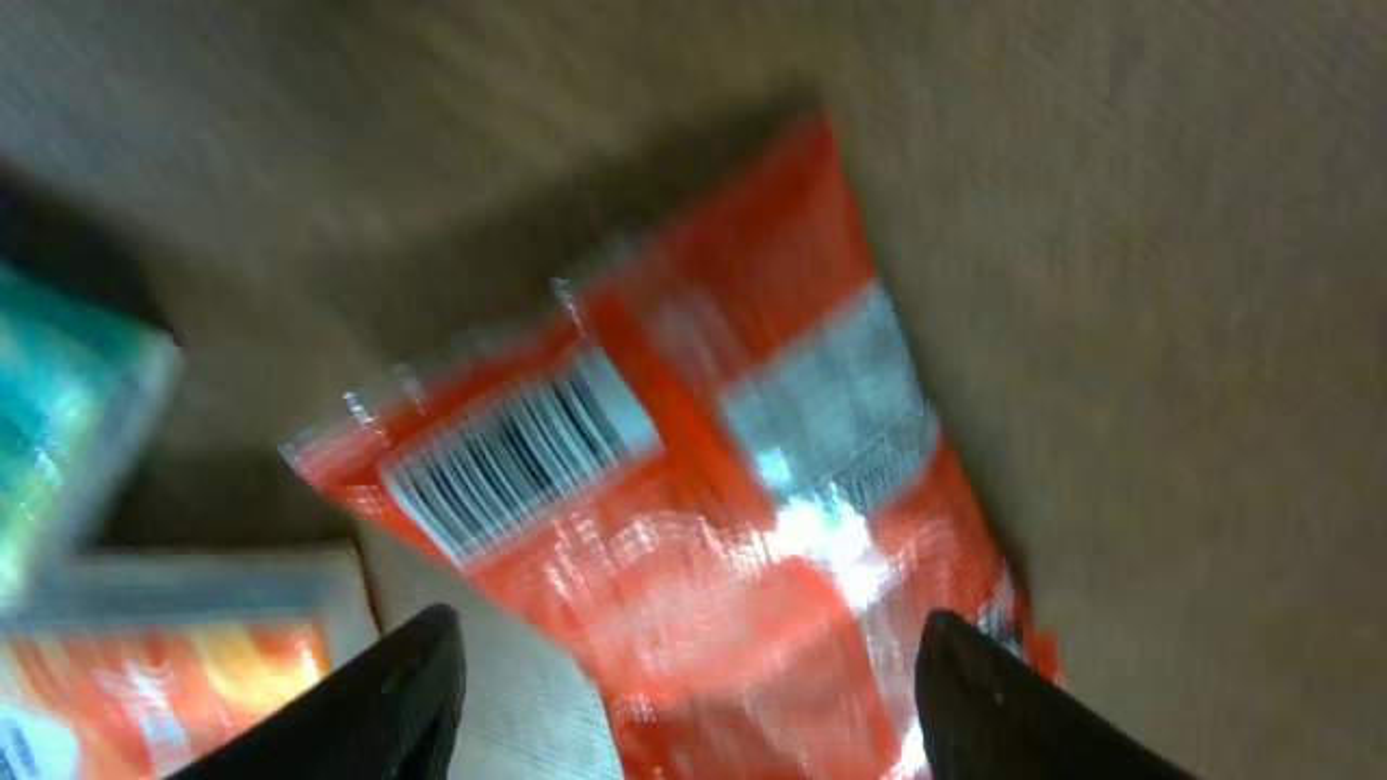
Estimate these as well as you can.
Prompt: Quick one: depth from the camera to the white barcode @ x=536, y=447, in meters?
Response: About 0.121 meters from the camera.

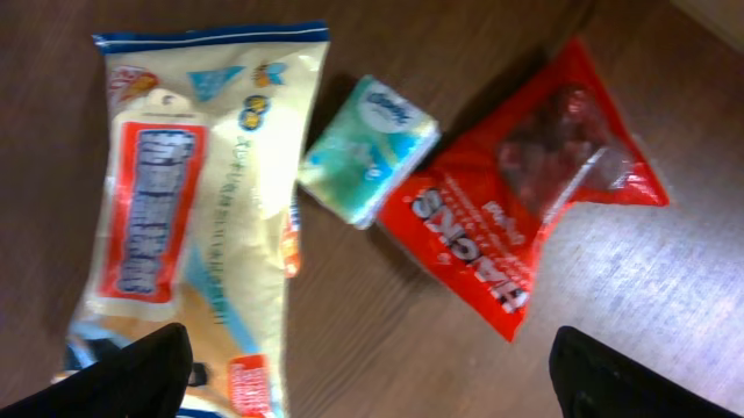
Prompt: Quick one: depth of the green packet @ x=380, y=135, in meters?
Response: About 0.211 meters from the camera.

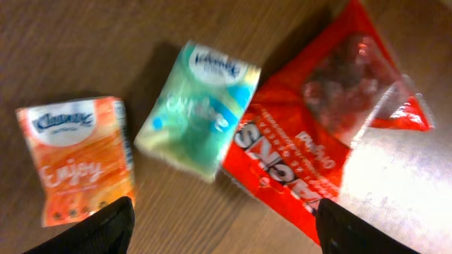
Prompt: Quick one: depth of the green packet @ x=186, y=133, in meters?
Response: About 0.138 meters from the camera.

